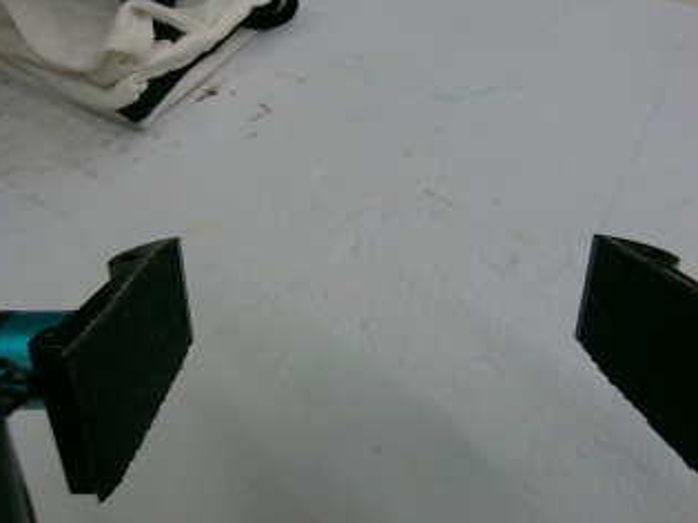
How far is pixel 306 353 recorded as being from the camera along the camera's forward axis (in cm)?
15.0

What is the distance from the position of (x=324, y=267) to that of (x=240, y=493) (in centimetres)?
7.8

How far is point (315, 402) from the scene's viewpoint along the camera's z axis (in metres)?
0.140

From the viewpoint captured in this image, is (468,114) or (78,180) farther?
(468,114)

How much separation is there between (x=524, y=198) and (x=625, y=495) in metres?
0.113

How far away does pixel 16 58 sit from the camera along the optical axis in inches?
9.11

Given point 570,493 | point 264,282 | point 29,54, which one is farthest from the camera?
point 29,54

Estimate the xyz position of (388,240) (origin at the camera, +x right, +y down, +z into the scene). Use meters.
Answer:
(0.015, -0.008, 0.181)

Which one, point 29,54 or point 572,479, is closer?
point 572,479

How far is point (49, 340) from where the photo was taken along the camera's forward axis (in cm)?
6.3

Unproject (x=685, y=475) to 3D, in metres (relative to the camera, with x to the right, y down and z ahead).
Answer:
(0.090, 0.057, 0.130)

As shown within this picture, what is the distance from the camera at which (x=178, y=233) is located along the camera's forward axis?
18.0 cm

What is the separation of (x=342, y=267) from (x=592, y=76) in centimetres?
18.9

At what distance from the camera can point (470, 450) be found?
133mm

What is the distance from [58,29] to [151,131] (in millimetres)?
64

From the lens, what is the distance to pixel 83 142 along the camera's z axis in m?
0.214

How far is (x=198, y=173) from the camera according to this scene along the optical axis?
0.202 meters

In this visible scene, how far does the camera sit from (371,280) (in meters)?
0.169

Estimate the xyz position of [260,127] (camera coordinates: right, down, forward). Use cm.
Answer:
(-4.2, -6.3, 22.4)

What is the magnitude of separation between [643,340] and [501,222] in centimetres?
10.8

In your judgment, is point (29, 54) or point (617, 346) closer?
point (617, 346)

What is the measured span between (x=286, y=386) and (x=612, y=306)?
0.293 ft

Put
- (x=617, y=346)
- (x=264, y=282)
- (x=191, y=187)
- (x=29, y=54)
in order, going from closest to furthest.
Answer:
(x=617, y=346), (x=264, y=282), (x=191, y=187), (x=29, y=54)
